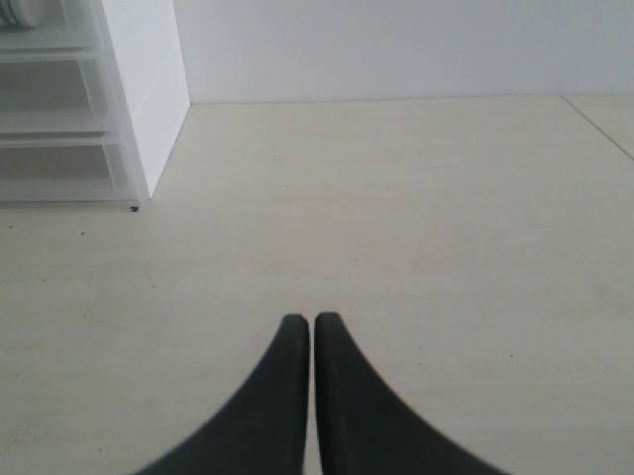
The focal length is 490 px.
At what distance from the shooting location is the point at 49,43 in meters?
0.386

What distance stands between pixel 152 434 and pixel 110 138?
0.866 ft

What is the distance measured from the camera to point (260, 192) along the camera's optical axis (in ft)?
1.625

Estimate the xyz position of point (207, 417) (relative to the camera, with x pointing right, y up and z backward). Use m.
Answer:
(-0.064, -0.119, -0.292)

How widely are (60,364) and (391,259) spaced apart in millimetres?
253

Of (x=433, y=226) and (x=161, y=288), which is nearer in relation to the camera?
(x=161, y=288)

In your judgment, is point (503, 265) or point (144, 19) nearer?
point (503, 265)

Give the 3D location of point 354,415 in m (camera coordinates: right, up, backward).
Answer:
(0.006, -0.030, -0.074)

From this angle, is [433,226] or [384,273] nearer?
[384,273]

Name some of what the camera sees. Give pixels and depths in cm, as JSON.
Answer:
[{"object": "table", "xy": [446, 248], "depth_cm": 41.8}]

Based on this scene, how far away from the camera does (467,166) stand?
0.533m

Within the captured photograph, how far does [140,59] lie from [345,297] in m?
0.297

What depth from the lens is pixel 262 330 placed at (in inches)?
13.60

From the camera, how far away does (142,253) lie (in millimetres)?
417

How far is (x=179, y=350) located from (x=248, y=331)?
47 mm

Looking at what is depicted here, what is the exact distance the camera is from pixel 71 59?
393 mm

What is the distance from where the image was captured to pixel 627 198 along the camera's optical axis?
477 millimetres

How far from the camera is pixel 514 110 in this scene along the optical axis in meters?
0.651
